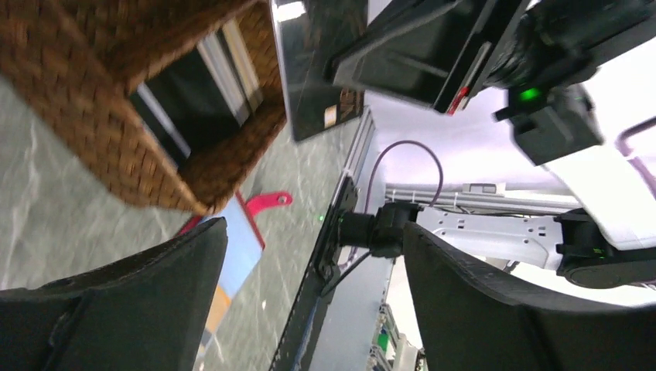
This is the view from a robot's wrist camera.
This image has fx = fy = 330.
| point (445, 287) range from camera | 9.7 cm |
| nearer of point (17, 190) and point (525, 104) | Point (17, 190) |
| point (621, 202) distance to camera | 34.4 cm |
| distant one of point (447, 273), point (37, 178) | Point (37, 178) |
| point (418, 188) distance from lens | 91.2 cm |
